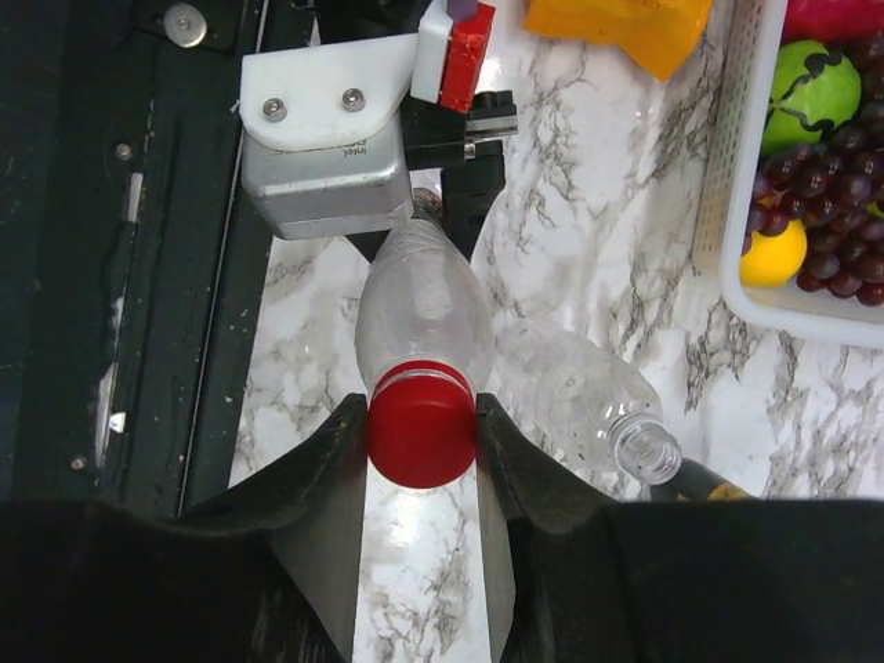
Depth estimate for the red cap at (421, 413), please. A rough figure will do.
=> 141 mm
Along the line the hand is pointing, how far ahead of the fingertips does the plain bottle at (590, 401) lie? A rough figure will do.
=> 79 mm
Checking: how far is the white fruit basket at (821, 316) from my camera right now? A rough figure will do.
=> 373 mm
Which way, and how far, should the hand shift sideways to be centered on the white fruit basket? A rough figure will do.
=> 269 mm to the right
